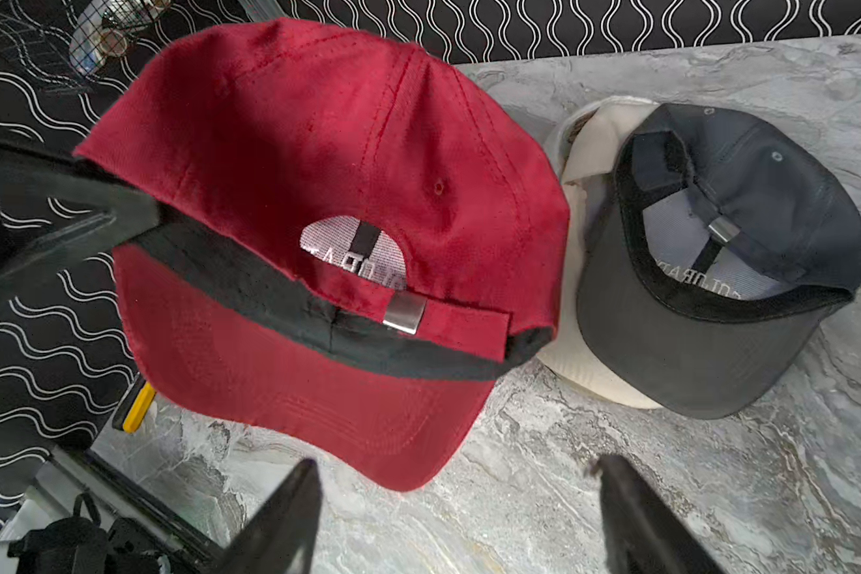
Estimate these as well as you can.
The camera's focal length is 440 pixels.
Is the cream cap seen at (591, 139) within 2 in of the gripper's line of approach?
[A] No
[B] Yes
[A] No
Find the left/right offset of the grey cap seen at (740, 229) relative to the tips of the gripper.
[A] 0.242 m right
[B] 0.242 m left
[A] 0.242 m right
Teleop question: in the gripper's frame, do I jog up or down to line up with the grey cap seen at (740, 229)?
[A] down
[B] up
[A] down
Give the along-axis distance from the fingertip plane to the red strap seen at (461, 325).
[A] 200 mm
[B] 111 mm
[B] 111 mm
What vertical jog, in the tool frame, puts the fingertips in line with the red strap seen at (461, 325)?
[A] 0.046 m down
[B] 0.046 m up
[A] 0.046 m down
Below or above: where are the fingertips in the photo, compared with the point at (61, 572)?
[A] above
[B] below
[A] above
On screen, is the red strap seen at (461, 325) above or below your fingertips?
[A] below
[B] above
[B] above
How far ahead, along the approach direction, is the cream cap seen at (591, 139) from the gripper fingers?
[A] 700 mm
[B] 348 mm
[B] 348 mm
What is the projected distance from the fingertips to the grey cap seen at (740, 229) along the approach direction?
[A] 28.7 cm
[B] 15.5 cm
[A] 28.7 cm
